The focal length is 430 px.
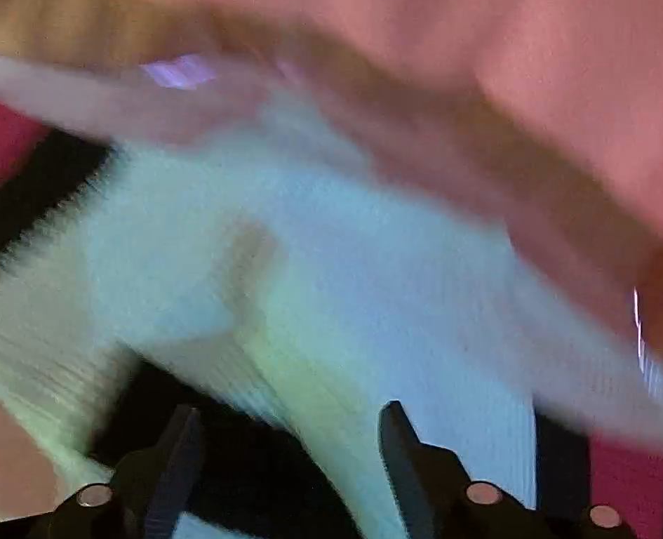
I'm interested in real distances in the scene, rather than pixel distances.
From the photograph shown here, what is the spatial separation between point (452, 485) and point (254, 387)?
3.92 inches

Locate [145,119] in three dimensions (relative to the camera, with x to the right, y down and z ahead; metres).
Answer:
(-0.117, -0.099, 0.249)

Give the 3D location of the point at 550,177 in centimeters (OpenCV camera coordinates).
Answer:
(16.8, -7.1, 29.6)

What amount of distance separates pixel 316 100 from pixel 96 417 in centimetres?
25.9

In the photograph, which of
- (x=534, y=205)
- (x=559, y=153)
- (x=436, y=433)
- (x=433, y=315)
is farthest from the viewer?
(x=534, y=205)

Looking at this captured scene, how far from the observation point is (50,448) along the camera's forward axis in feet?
0.411

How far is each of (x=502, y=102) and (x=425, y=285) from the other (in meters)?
0.147

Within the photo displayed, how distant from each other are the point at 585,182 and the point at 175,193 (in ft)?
0.933

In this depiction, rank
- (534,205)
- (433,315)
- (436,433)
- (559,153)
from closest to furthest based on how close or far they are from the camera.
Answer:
(436,433) → (433,315) → (559,153) → (534,205)

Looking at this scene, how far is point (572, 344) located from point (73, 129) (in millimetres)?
351

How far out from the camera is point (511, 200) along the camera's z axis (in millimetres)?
318

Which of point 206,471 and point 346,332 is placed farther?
point 346,332

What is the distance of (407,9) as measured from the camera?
0.746 ft

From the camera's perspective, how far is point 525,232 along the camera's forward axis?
0.312 m

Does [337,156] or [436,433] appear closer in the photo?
[436,433]

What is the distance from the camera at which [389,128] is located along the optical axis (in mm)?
311

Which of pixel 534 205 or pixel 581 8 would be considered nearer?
pixel 581 8

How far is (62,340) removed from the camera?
0.153 meters

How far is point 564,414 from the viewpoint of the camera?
0.717 ft

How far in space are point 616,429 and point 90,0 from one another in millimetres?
466

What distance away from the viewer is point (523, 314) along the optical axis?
252 millimetres

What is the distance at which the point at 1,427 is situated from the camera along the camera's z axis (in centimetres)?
12.3

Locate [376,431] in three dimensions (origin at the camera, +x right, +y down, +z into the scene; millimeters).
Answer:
(20, 66, 170)
